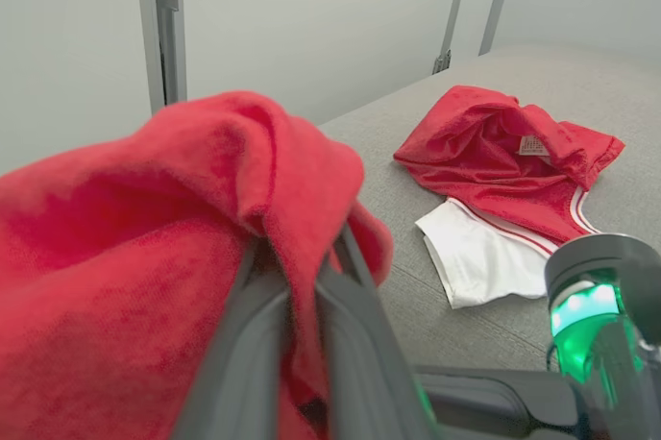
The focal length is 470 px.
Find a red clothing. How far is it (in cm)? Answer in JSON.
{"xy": [517, 162], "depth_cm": 47.2}
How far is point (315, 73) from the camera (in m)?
1.021
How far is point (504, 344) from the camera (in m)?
0.378
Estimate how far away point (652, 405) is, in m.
0.112
